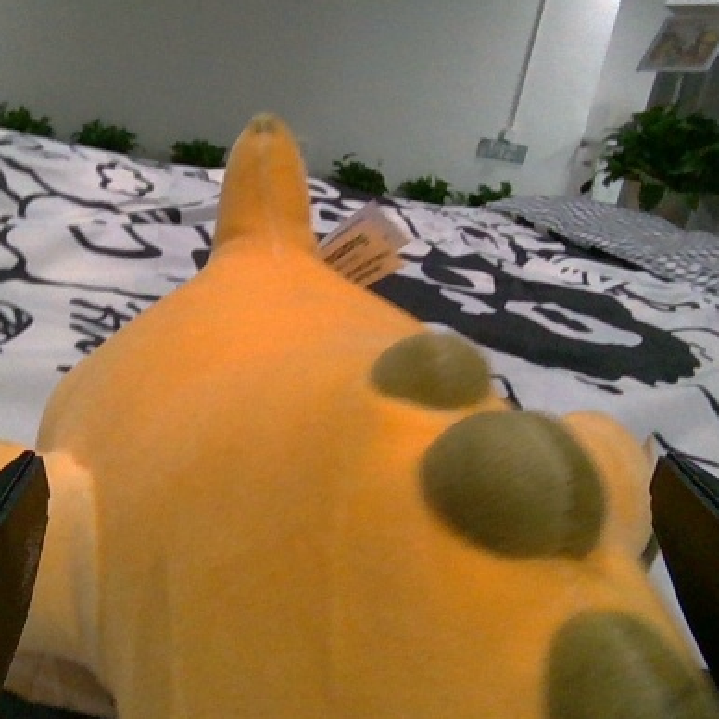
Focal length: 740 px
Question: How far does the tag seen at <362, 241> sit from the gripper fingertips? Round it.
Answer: The gap is 17 centimeters.

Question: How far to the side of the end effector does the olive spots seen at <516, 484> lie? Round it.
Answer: From here, 2 centimeters to the right.

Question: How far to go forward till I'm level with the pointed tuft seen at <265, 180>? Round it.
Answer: 15 centimeters along the approach axis.

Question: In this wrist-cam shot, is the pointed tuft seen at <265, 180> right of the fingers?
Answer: No.

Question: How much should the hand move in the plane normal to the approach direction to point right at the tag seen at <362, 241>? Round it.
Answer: Move the gripper 2 centimeters to the right and 4 centimeters down.

